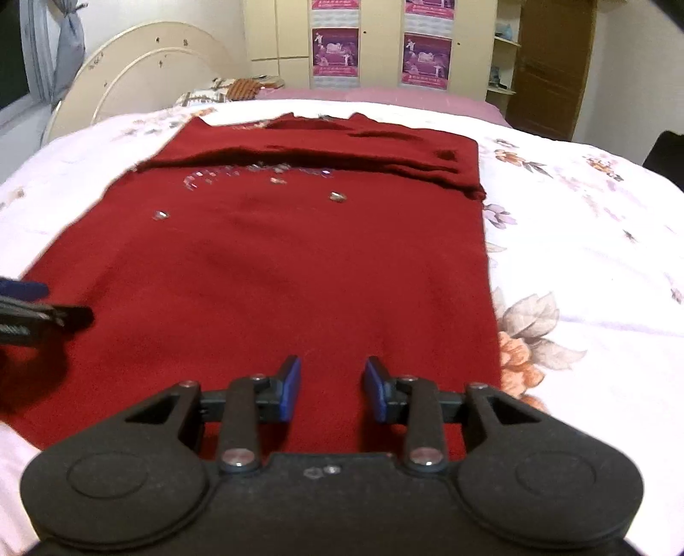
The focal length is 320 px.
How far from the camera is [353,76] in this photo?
7.268 ft

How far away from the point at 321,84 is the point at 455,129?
7.859 ft

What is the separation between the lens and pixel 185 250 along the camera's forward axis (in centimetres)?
23.0

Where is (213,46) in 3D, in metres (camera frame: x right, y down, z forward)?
(-0.866, -1.728, 1.626)

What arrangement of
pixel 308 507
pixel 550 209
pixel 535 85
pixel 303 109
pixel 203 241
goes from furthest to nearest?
pixel 535 85 → pixel 303 109 → pixel 550 209 → pixel 203 241 → pixel 308 507

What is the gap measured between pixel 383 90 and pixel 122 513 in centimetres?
211.8

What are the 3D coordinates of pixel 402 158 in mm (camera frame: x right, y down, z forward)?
(72, -143, 316)

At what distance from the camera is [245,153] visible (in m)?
0.340

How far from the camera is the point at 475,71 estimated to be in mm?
1957

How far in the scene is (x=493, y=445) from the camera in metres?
0.057

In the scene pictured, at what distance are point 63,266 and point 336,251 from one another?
261 mm

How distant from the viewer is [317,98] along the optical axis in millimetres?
1721

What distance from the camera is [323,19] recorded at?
6.118ft

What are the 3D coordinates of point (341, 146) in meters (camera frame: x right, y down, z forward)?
(0.007, -0.165, 0.336)

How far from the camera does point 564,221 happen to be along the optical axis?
28.1 centimetres

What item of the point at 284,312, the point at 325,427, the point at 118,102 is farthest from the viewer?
the point at 118,102

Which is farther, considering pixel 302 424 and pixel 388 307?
pixel 388 307

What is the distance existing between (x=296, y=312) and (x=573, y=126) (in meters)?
3.698

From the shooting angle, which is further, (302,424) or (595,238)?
(595,238)

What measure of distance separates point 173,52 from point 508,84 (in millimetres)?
2832

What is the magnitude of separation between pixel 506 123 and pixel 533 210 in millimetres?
1545

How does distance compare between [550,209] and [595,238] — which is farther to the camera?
[550,209]

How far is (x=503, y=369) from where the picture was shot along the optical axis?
0.164m
